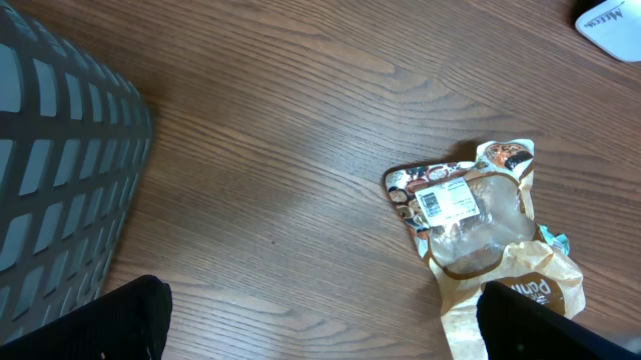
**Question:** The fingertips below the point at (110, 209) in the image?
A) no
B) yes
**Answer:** B

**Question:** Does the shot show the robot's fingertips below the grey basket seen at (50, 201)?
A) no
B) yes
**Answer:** B

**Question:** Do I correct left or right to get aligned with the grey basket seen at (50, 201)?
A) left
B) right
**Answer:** A

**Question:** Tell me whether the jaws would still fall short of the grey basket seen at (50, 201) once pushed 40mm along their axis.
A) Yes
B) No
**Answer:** A

